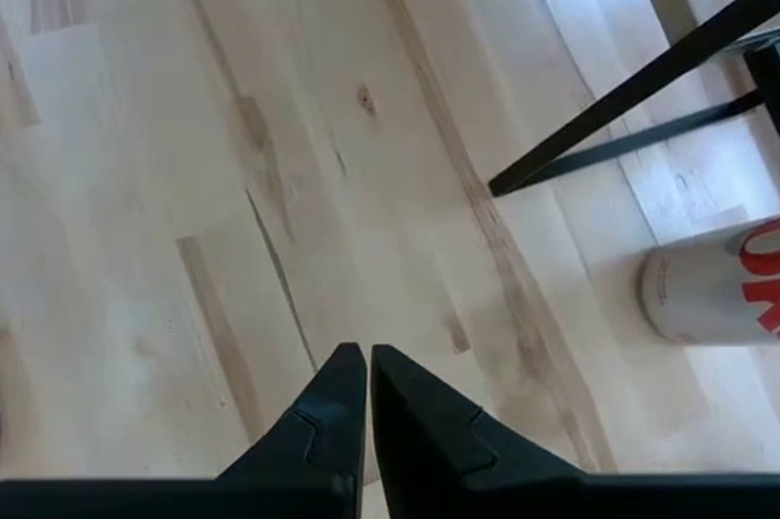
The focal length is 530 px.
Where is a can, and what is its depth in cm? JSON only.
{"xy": [743, 286], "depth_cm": 25.1}
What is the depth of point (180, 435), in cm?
26.1
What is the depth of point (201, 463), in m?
0.261
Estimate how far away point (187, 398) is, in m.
0.264
